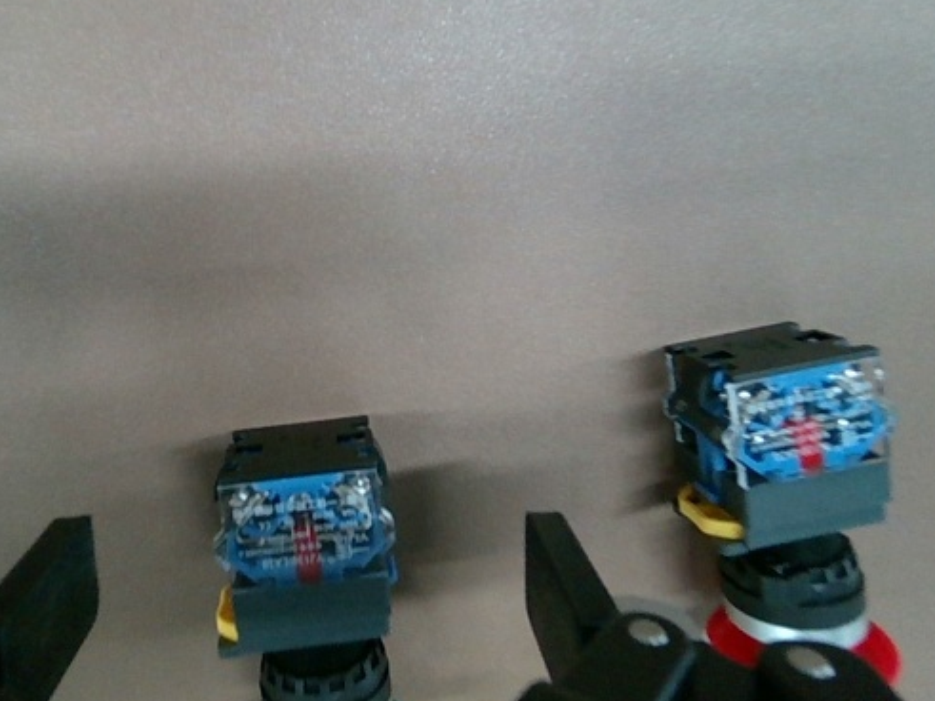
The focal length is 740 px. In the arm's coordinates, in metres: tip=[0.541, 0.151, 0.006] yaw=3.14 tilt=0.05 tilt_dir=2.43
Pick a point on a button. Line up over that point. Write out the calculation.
Button: at (301, 562)
Where the gripper would land: (310, 528)
Gap right in the image ≈ -0.001 m
Gap up in the image ≈ 0.001 m
Image right, in the arm's axes = (cos(yaw), sin(yaw)) = (cos(3.14), sin(3.14)) = (-1.000, 0.002)
Image up, in the arm's axes = (-sin(yaw), cos(yaw)) = (-0.002, -1.000)
Move = gap right * image right + gap up * image up = -0.001 * (-1.000, 0.002) + 0.001 * (-0.002, -1.000) = (0.001, -0.001) m
Goal = tip + move = (0.541, 0.151) + (0.001, -0.001) = (0.542, 0.150) m
Distance to move = sqrt(0.001^2 + (-0.001)^2) = 0.001 m
Lined up already (within 0.02 m)? 0.001 < 0.02, so yes
